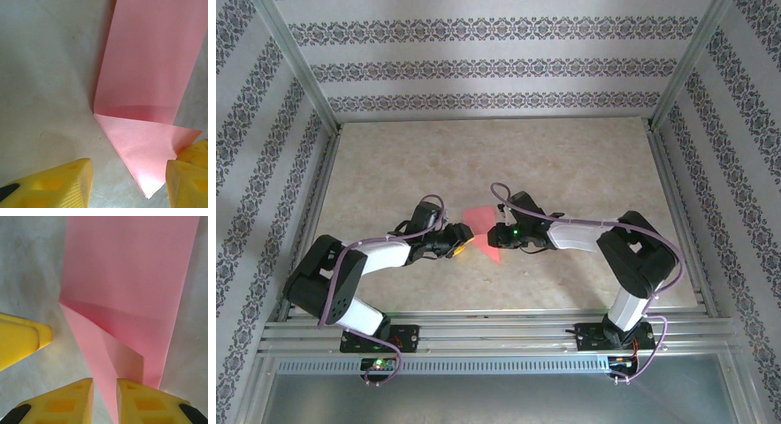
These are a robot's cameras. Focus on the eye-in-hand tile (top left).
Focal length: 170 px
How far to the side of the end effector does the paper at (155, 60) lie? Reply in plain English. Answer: To line the gripper up with the paper at (155, 60), it needs to move 19 millimetres right.
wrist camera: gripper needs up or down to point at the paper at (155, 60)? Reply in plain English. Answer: To point straight at the paper at (155, 60), the robot's hand shifts in its camera picture up.
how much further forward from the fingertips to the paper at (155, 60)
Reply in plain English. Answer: In the pointing direction, the distance still to close between the jaws and the paper at (155, 60) is 57 millimetres.
